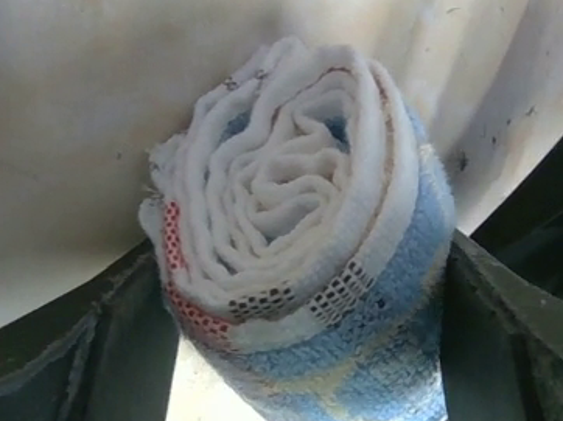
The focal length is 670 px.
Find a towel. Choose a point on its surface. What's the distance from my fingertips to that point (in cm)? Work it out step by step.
Where the fingertips would meet: pixel (303, 242), depth ≈ 14.9 cm
Towel: pixel (299, 202), depth ≈ 11.4 cm
Ahead = object depth - fingertip depth = 11.4 - 14.9 = -3.5 cm
Right of the fingertips ≈ -0.1 cm
Down from the fingertips ≈ -1.1 cm
Straight-line distance = √(ahead² + right² + down²) = √((-3.5)² + (-0.1)² + (-1.1)²) = 3.7 cm
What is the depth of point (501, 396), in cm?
9.2
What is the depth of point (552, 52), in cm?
24.6
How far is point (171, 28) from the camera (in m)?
0.128
